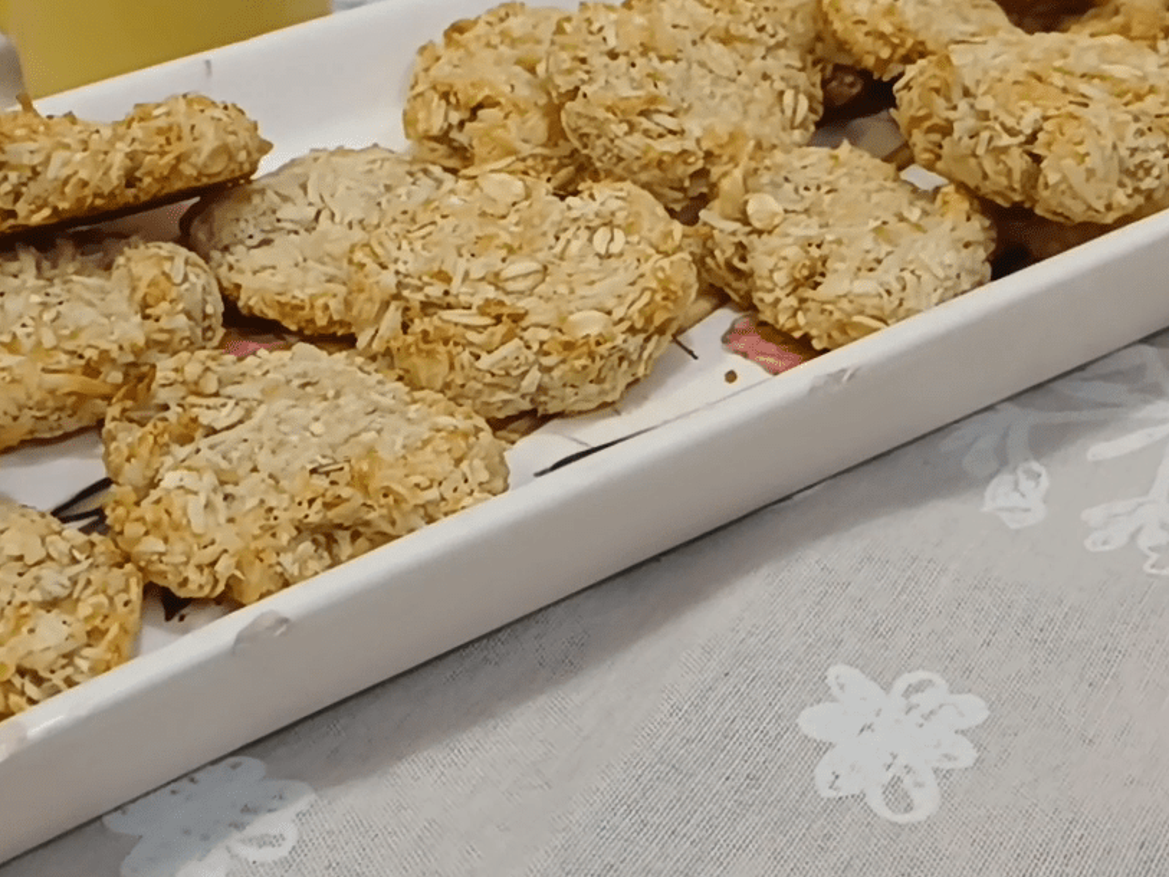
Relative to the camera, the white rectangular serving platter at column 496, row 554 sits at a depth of 15 inches.
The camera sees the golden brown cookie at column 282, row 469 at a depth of 16 inches.
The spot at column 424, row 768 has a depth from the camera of 15 inches.
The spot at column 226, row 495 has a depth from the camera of 16 inches.
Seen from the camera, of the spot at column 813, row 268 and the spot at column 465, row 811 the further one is the spot at column 813, row 268.
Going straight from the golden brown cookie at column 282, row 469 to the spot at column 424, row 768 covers 2 inches.
